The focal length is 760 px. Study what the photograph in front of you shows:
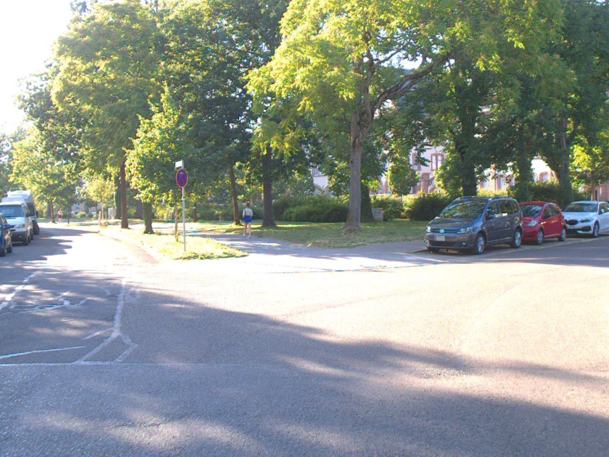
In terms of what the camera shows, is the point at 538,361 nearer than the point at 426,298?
Yes

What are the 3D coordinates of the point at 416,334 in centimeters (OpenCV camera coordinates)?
(130, 116, 881)

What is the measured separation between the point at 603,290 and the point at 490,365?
6.56 meters

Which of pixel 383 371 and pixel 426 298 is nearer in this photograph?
pixel 383 371

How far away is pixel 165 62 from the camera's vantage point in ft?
145

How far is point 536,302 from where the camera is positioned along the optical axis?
11.4m

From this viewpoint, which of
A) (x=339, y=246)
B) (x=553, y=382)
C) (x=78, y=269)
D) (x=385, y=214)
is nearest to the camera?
(x=553, y=382)

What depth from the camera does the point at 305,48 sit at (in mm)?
24374

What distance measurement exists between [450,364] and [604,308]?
4.47 metres

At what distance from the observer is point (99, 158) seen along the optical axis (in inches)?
1893

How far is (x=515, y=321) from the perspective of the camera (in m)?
9.73

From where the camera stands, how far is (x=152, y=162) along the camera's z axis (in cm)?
3178

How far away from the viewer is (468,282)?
14.3 meters

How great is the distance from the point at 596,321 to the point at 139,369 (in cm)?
579

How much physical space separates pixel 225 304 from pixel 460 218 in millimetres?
13079

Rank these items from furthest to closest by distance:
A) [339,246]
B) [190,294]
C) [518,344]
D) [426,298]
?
1. [339,246]
2. [190,294]
3. [426,298]
4. [518,344]

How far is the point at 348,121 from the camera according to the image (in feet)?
116

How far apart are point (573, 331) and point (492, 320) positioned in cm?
114

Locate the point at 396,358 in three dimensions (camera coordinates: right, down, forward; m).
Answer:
(0.91, 1.22, 7.56)

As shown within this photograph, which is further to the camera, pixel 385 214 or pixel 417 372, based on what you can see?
pixel 385 214

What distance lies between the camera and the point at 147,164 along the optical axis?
31.7m

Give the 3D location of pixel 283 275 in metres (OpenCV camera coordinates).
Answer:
(-0.48, 1.00, 17.13)

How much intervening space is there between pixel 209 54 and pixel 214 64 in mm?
979
